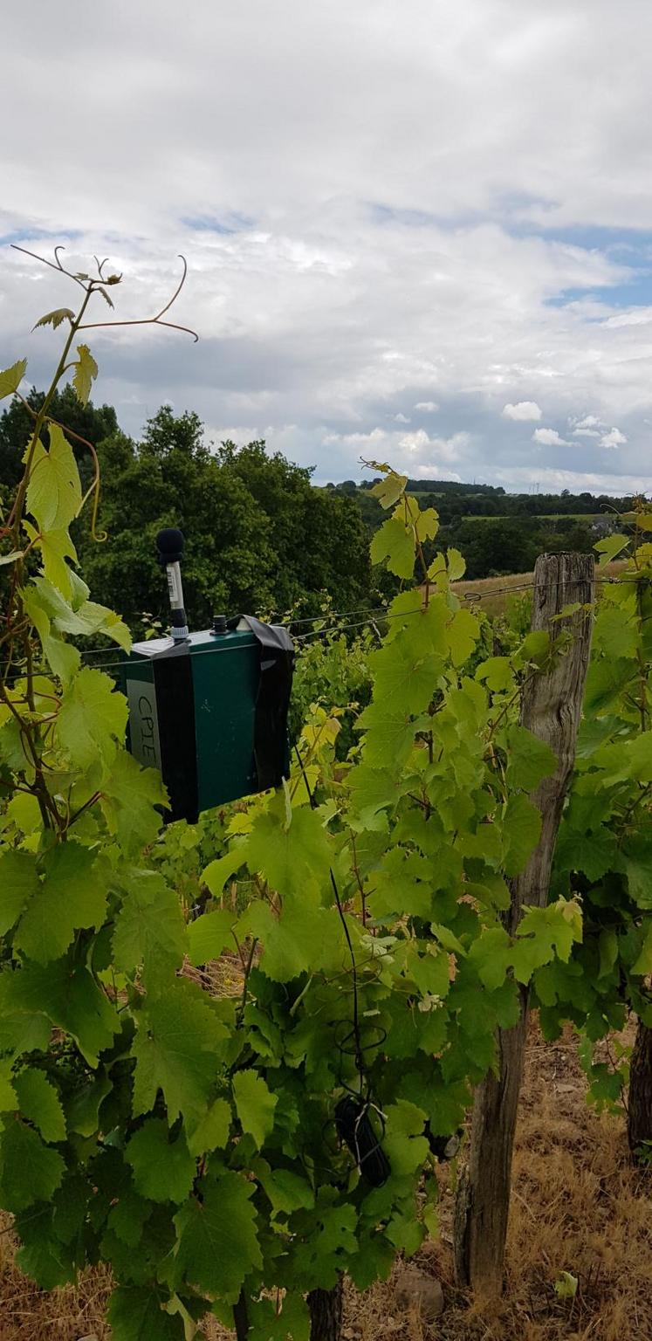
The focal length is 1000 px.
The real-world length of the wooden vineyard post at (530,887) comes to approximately 132 centimeters.
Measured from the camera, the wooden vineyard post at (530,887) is 170 centimeters away.
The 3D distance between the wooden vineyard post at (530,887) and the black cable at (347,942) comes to 47 centimeters.
